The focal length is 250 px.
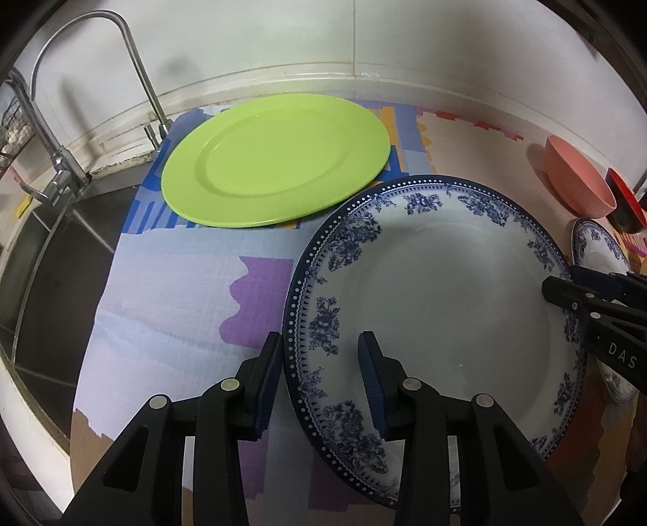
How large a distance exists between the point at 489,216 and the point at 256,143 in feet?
0.725

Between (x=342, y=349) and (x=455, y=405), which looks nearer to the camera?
(x=455, y=405)

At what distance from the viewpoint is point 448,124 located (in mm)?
232

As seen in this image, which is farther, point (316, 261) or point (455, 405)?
point (316, 261)

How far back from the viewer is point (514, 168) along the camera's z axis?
0.203 meters

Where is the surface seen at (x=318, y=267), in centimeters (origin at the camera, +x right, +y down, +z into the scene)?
(-0.1, -0.4, 13.3)

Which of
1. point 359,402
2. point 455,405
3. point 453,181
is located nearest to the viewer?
point 455,405

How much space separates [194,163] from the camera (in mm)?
205

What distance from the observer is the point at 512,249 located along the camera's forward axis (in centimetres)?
14.3

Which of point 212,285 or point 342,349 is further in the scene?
point 212,285

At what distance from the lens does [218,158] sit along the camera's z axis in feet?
0.696

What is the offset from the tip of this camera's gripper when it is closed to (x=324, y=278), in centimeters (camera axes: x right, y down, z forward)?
(0.2, -3.3, 0.2)

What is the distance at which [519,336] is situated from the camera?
0.119 meters

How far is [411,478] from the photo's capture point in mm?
41

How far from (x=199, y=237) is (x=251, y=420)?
152 millimetres

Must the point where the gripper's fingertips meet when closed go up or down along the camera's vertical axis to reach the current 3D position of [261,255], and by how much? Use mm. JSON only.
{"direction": "up", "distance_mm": 48}

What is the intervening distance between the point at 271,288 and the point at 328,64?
27.8cm

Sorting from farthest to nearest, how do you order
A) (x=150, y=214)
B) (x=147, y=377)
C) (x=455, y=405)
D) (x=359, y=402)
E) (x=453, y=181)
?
(x=150, y=214), (x=453, y=181), (x=147, y=377), (x=359, y=402), (x=455, y=405)

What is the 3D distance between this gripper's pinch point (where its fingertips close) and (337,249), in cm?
5.1

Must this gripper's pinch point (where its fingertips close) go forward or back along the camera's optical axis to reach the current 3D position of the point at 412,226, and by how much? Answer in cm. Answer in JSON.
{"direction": "forward", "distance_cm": 2.3}

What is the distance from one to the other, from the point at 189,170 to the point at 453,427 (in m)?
0.263

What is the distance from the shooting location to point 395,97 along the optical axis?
242mm

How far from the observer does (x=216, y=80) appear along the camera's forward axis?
0.236 meters

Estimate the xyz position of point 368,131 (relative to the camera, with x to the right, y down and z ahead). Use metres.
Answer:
(0.046, -0.135, 0.203)

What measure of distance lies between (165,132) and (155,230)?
0.428 feet

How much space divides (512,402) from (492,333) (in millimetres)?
48

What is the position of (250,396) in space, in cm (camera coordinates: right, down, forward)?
(-2.3, 4.0, 7.3)
